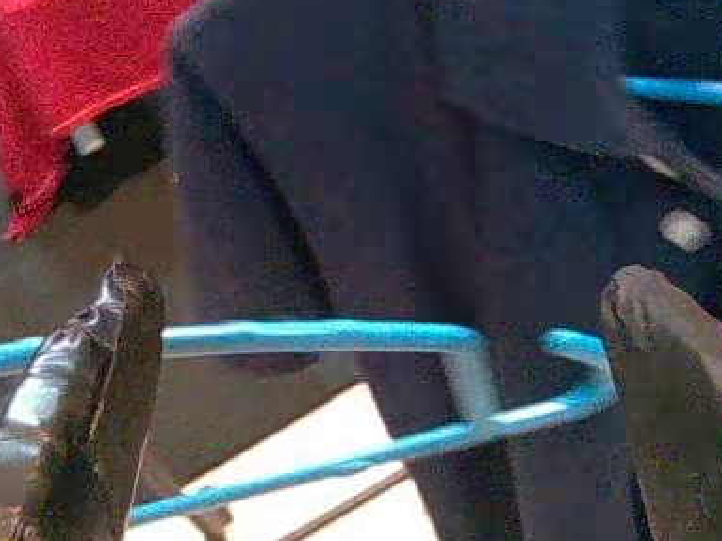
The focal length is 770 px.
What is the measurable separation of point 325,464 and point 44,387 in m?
0.161

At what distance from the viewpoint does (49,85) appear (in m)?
1.083

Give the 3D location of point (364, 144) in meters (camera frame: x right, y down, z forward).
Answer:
(0.001, -0.046, 0.278)

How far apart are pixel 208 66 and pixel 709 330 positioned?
0.217 metres

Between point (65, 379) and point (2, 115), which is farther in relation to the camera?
point (2, 115)

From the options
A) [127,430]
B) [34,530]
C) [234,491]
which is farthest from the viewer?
[234,491]

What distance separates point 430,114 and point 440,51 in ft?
0.077

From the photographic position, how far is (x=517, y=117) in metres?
0.246

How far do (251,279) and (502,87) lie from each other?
0.433ft

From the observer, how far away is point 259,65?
10.45 inches

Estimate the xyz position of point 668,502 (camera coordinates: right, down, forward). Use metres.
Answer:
(0.035, 0.026, 0.091)

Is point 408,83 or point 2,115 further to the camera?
point 2,115

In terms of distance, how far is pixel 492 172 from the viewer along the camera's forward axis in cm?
26.1

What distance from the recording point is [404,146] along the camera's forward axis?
27.7 centimetres

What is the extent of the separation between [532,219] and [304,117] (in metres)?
0.087

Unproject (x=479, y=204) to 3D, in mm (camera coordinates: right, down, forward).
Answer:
(41, -23, 272)

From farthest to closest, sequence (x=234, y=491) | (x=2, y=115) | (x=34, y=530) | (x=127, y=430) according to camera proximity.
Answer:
1. (x=2, y=115)
2. (x=234, y=491)
3. (x=127, y=430)
4. (x=34, y=530)

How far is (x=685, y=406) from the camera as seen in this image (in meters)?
0.086

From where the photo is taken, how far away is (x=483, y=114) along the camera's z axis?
25.1 centimetres

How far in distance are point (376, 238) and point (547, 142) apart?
0.078m

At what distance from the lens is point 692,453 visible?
0.279ft

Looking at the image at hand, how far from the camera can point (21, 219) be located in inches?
47.70
